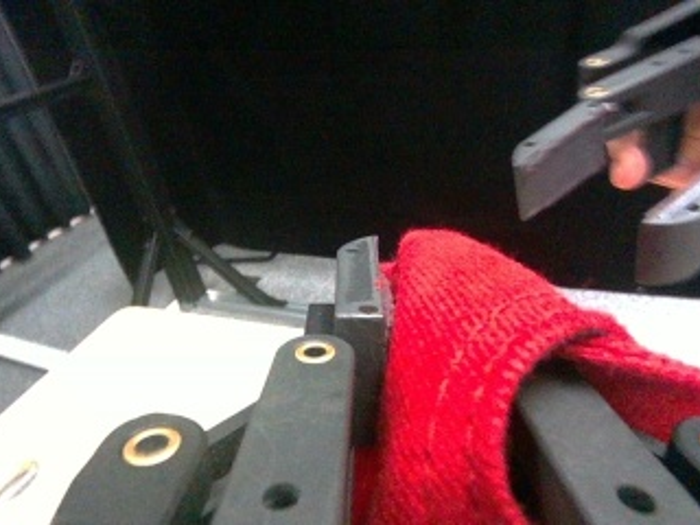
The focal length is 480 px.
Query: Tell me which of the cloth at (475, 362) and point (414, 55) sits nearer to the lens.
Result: The cloth at (475, 362)
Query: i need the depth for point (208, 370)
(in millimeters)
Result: 527 mm
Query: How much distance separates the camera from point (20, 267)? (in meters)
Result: 2.140 m
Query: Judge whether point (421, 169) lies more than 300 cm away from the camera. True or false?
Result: False
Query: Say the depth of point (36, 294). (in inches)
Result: 75.6 in
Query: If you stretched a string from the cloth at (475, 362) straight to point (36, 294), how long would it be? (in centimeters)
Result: 226.5 cm
